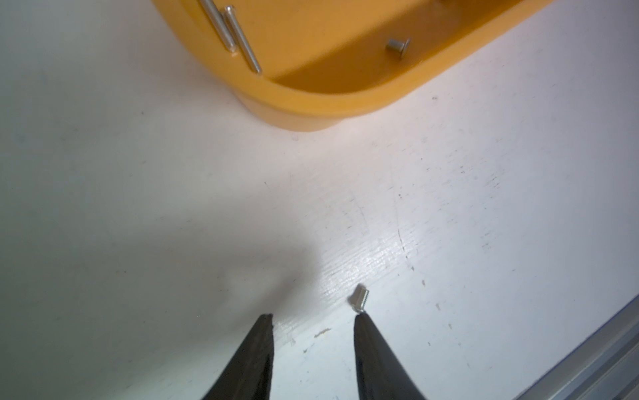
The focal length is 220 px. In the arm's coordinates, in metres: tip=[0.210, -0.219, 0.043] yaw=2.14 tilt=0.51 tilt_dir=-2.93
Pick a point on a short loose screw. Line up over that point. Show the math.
Short loose screw: pixel (360, 299)
Going straight down, the gripper lands at: (305, 291)
Gap right in the picture ≈ 0.034 m
Gap up in the picture ≈ -0.006 m
Picture right, in the arm's axes = (cos(yaw), sin(yaw)) = (cos(2.14), sin(2.14)) = (-0.539, 0.842)
Picture up, in the arm's axes = (-sin(yaw), cos(yaw)) = (-0.842, -0.539)
Move = gap right × picture right + gap up × picture up = 0.034 × (-0.539, 0.842) + (-0.006) × (-0.842, -0.539) = (-0.013, 0.032) m
Target = tip + move = (0.210, -0.219) + (-0.013, 0.032) = (0.197, -0.187) m
Distance to move = √((-0.013)² + 0.032²) = 0.035 m
Lined up before the move (within 0.02 m)? 0.035 ≥ 0.02, so no
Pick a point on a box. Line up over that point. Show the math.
Box: pixel (311, 100)
Going straight down, the gripper lands at: (305, 291)
Gap right in the picture ≈ -0.007 m (as if seen from straight overhead; perspective puts the point's pixel right of the landing spot)
Gap up in the picture ≈ 0.076 m
Picture right, in the arm's axes = (cos(yaw), sin(yaw)) = (cos(2.14), sin(2.14)) = (-0.539, 0.842)
Picture up, in the arm's axes = (-sin(yaw), cos(yaw)) = (-0.842, -0.539)
Move = gap right × picture right + gap up × picture up = -0.007 × (-0.539, 0.842) + 0.076 × (-0.842, -0.539) = (-0.060, -0.047) m
Target = tip + move = (0.210, -0.219) + (-0.060, -0.047) = (0.150, -0.266) m
Distance to move = √((-0.060)² + (-0.047)²) = 0.076 m
Lined up before the move (within 0.02 m)? 0.076 ≥ 0.02, so no
